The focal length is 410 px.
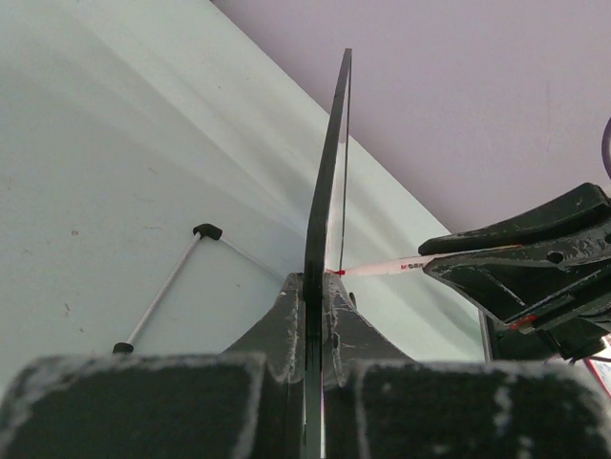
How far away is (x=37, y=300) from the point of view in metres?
0.238

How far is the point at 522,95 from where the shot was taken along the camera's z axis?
713 mm

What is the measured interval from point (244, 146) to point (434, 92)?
1.405 feet

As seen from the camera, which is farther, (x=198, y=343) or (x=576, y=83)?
(x=576, y=83)

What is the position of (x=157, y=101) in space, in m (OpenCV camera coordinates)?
(-0.155, -0.134, 0.437)

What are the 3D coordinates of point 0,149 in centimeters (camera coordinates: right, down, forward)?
(-20.5, -5.4, 28.3)

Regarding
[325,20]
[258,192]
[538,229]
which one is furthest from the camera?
[325,20]

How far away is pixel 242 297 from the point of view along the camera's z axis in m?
0.340

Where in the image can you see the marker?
[387, 267]

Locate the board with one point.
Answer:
(331, 163)

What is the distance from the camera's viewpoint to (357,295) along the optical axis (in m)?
0.455

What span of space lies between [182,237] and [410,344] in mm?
281

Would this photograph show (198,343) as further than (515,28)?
No

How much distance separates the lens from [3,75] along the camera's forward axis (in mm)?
325

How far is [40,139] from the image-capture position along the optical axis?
31.0 cm

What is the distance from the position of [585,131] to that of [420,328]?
51.4 centimetres

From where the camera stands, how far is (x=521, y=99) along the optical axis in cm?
71.6

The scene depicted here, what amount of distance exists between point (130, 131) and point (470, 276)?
31.5cm

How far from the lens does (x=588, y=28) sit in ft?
2.107
